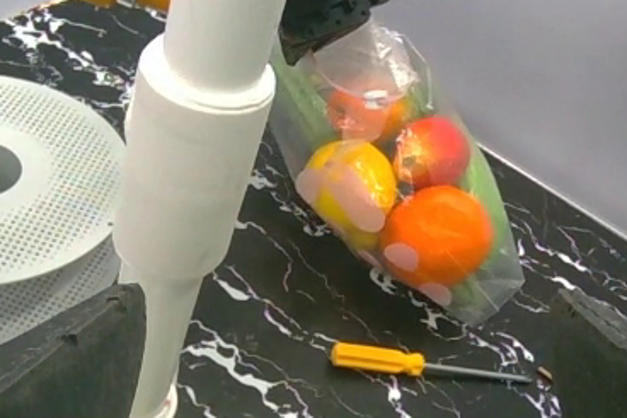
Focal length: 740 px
### will need to grip the food, how wide is it
Round it. Don't use digits.
Three inches

### Let me check the distance from the food near (438,236) to the white pipe near (215,57). Round it. Don't use digits.
Fourteen inches

### Which of these is closer to the viewer: the white pipe or the food?
The white pipe

